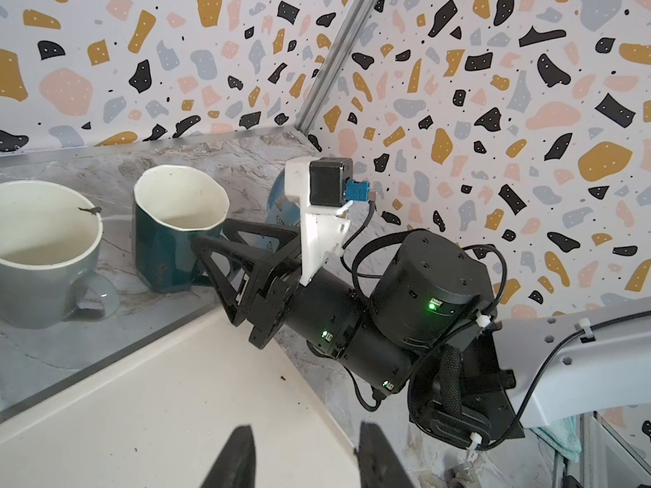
- What lateral offset do the fingertips have to make up to be aligned with the teal mug at (181, 202)?
[A] left by 13.2 cm [B] right by 13.2 cm
- A
- Depth of the teal mug at (181, 202) from the viewer?
[A] 19.2 cm [B] 68.4 cm [C] 10.1 cm [D] 36.2 cm
- D
